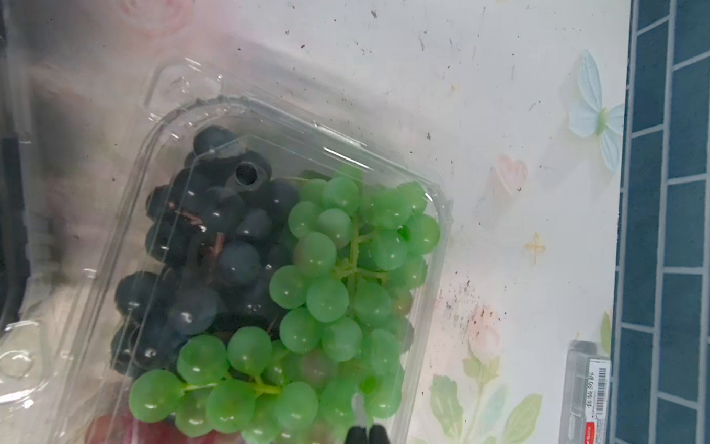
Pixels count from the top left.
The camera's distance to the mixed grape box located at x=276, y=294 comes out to six inches.
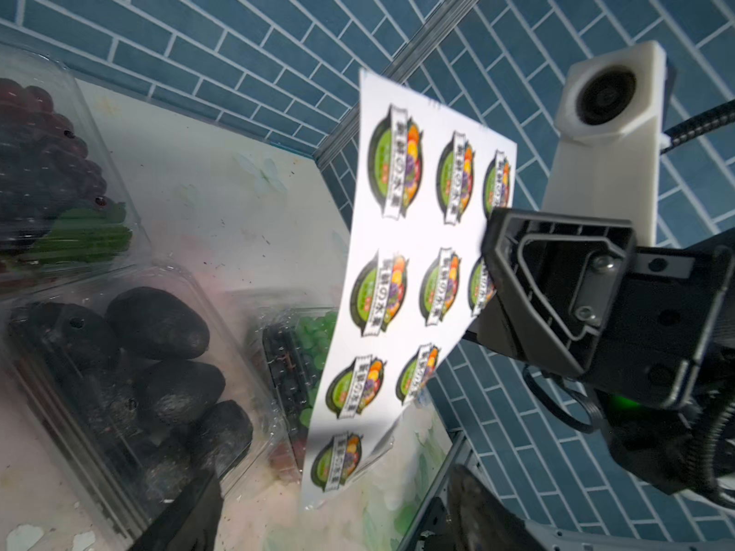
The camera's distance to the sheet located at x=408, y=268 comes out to three inches.
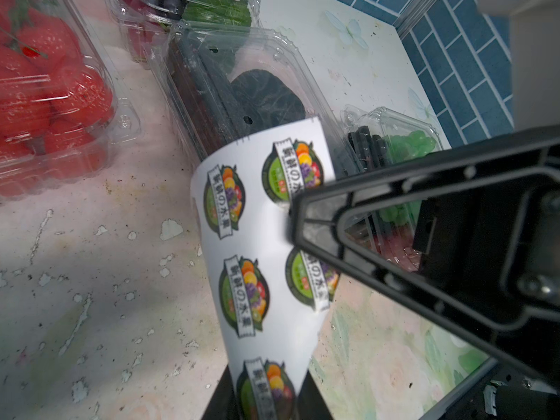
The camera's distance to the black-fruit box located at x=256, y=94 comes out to eight inches.
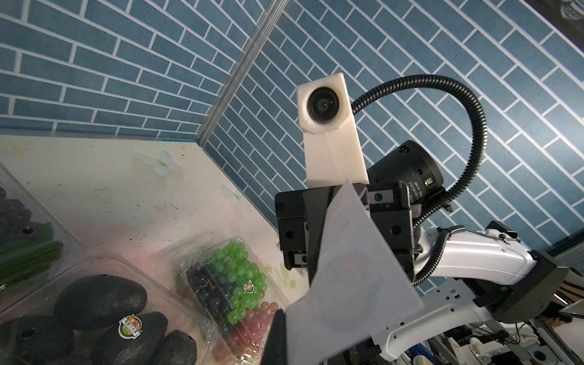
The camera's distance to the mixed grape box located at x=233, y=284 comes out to fourteen inches.
